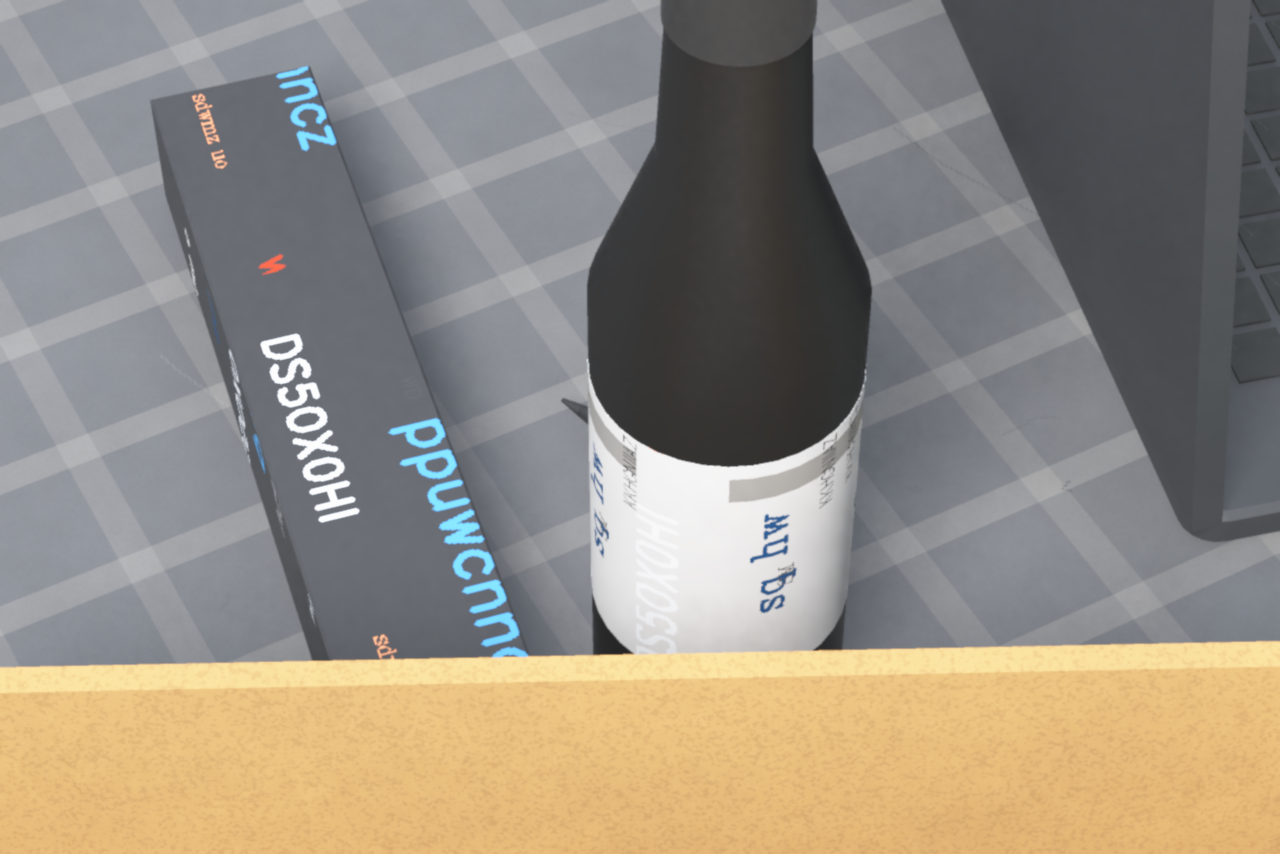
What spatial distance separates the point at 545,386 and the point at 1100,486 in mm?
147

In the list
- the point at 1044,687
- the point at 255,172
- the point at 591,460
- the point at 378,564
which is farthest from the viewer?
the point at 255,172

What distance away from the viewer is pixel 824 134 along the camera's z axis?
881 millimetres

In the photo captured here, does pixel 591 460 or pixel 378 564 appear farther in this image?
pixel 378 564

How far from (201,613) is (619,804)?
0.169m

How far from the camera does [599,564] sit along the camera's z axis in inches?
27.70

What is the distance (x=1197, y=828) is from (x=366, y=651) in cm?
19.3

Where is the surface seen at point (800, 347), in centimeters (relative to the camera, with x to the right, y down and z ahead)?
(3.3, -1.6, 63.0)

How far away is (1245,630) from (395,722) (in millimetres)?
249

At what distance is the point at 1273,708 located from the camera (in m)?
0.619

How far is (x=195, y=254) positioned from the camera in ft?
2.660

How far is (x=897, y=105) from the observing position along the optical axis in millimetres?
889

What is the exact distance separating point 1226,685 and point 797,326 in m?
0.111

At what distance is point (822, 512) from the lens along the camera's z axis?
0.673 m

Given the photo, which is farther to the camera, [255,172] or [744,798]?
[255,172]

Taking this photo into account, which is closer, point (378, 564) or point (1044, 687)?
point (1044, 687)

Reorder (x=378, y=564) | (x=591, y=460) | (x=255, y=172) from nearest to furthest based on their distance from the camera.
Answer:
1. (x=591, y=460)
2. (x=378, y=564)
3. (x=255, y=172)

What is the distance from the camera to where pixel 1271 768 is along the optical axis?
63.5cm

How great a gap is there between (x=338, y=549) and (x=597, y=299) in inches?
4.83

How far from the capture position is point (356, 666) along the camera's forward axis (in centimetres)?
60.8

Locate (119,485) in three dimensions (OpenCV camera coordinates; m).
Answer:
(-0.134, 0.015, 0.795)

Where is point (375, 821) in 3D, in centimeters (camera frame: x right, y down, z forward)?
(-5.5, 8.2, 64.1)

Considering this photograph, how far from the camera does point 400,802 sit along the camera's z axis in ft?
2.086
